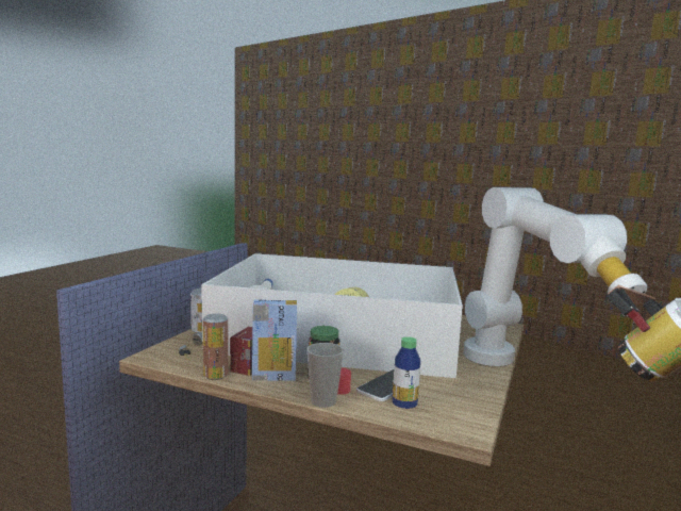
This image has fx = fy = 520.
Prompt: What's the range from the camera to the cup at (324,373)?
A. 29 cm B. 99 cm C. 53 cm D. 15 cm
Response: B. 99 cm

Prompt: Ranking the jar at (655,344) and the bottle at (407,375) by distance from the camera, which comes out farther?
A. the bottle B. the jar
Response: A. the bottle

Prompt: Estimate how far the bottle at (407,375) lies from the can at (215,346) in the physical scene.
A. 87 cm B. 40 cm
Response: B. 40 cm

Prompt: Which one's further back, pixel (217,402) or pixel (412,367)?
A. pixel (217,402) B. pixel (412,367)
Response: A. pixel (217,402)

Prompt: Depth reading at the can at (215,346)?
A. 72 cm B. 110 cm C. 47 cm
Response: B. 110 cm

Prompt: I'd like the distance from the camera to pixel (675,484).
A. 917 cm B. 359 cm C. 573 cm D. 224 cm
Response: D. 224 cm

